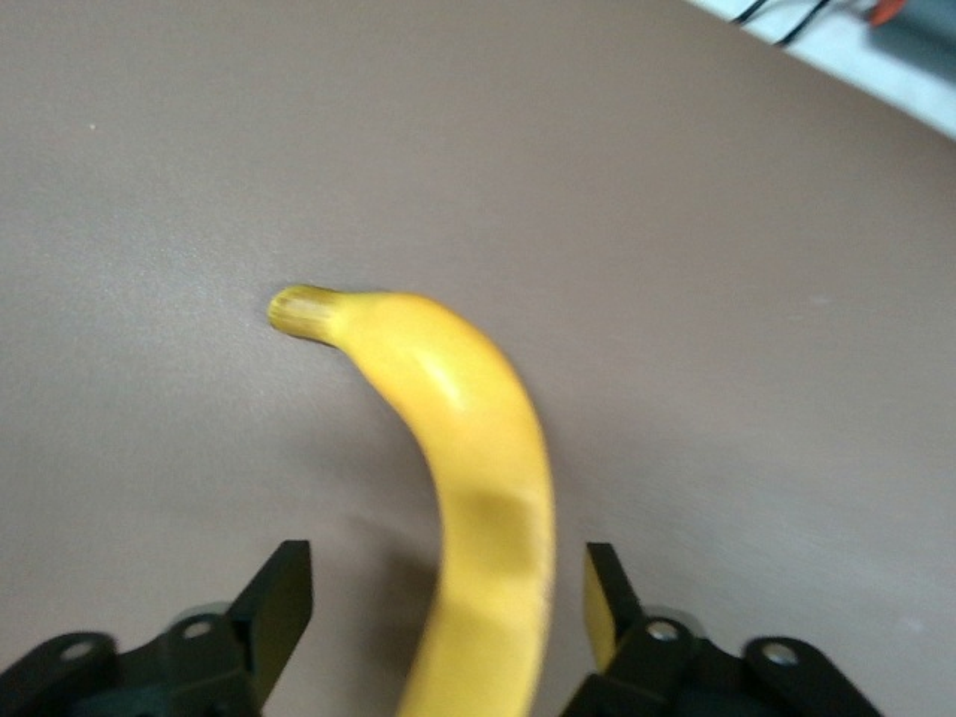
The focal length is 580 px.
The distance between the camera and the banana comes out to 17.6 cm.
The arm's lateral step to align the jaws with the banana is 0.3 cm left.
